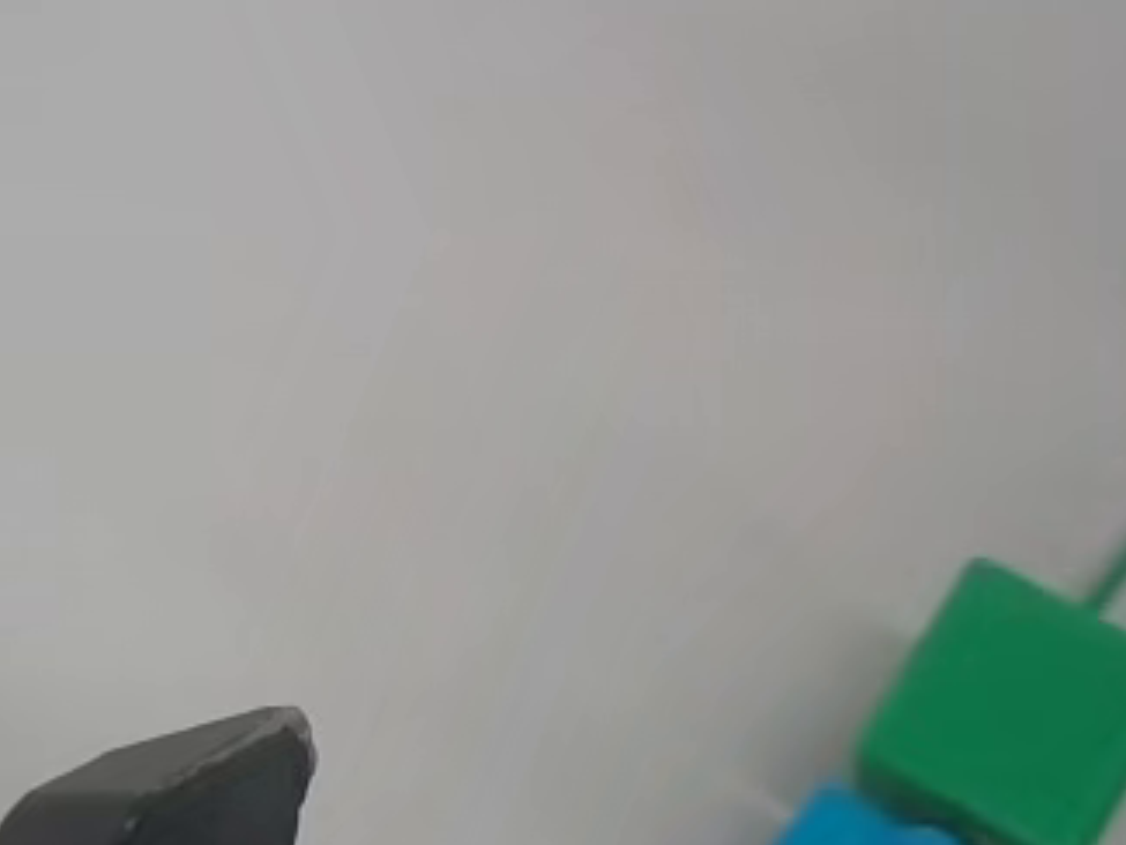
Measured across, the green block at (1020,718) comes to 2.8 centimetres.
